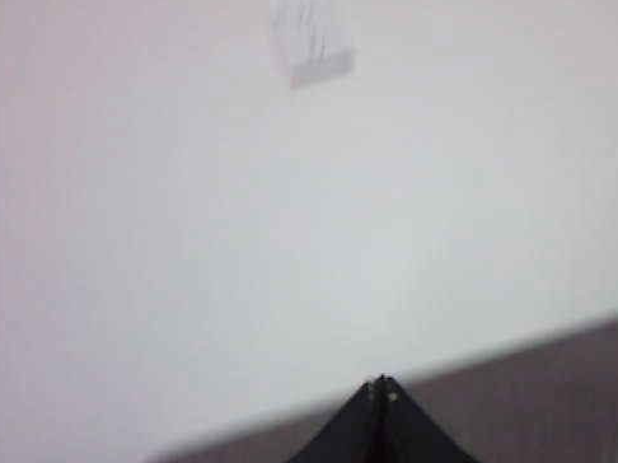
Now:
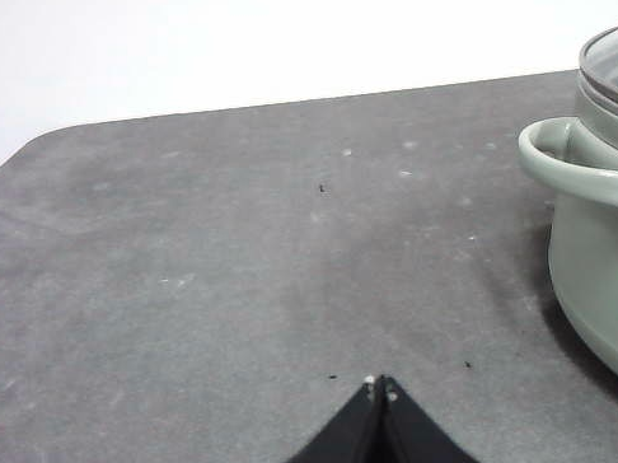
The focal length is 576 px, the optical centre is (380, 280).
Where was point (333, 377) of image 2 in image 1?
out of view
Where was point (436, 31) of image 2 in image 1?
[456, 328]
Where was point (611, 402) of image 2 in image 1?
out of view
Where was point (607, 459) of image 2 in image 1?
out of view
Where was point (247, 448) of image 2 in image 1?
out of view
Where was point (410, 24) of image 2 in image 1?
[433, 328]
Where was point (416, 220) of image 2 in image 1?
out of view
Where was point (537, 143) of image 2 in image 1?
out of view
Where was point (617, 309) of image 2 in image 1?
out of view
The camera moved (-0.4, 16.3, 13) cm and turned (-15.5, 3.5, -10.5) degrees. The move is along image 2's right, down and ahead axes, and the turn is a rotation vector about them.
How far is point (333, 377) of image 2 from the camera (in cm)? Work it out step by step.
In image 1: out of view, so can't triangulate
Estimated depth ≈ 30.5 cm
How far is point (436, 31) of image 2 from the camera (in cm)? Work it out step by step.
In image 1: (456, 328)
Lens distortion: small
With the camera's turn undone = (456, 328) rotated by (15.5, -3.5, 10.5) degrees = (425, 182)
Shift in y = 182 - 31 = 151 px
Pixels from centre = 182 - 280 = -98 px
Depth = (focal length · move down - pixels from centre · move ahead) / shift = (576 · 16.3 - (-98) · 13) / 151 = (9388.8 - (-1274)) / 151 = 10662.8 / 151 = 70.6 cm
